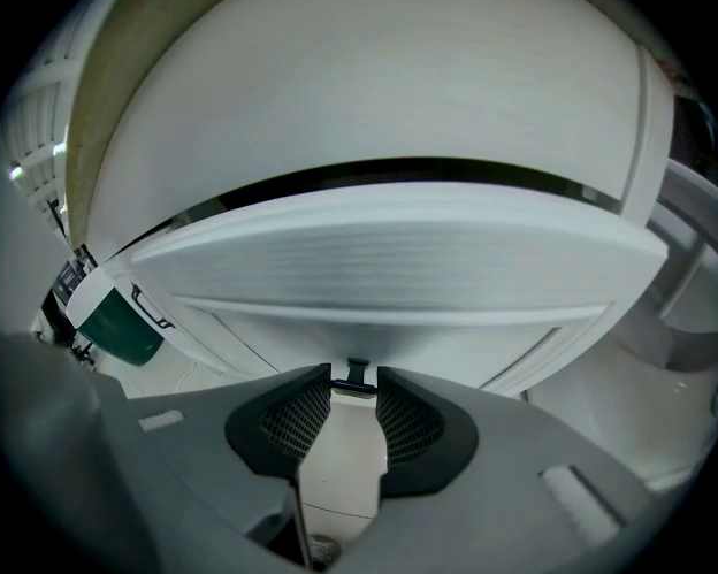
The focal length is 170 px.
> Give the pixel coordinates of any small dark drawer handle.
(354, 377)
